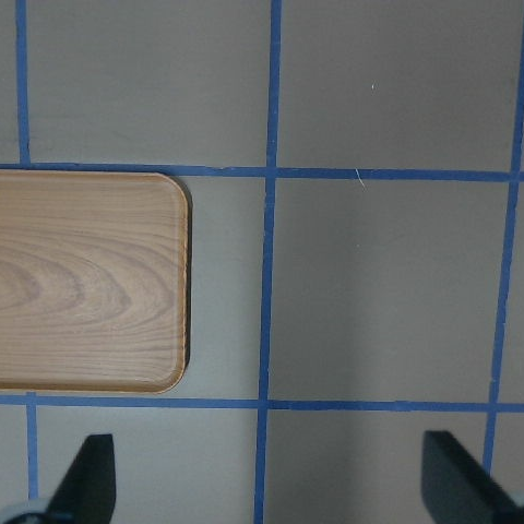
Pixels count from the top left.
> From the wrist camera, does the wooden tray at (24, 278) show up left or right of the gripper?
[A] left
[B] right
[A] left
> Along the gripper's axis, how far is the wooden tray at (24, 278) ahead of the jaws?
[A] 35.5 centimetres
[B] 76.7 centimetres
[A] 35.5 centimetres
